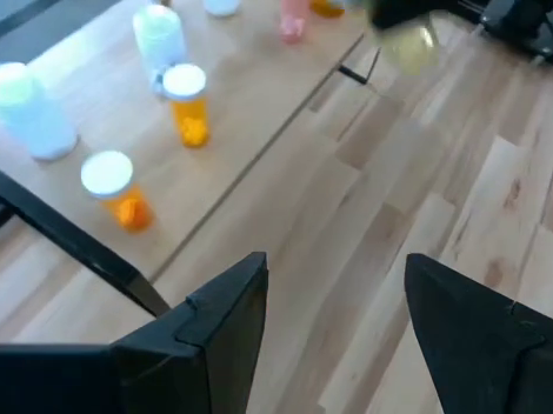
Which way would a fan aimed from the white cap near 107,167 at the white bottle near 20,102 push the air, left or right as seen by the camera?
left
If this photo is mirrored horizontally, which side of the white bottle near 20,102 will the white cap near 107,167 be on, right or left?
left
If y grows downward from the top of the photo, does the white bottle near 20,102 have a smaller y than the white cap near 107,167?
yes
